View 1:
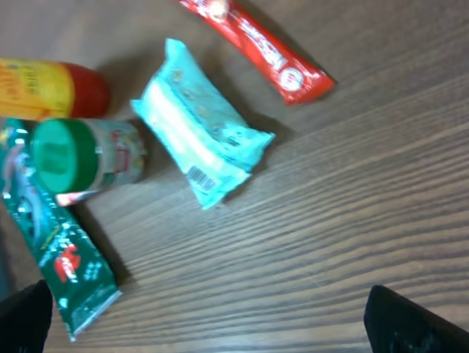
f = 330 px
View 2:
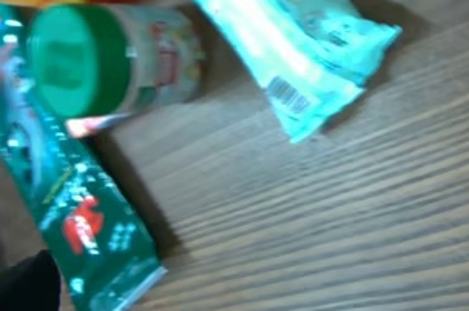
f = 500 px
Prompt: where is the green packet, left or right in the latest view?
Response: Left

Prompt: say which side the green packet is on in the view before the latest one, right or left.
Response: Left

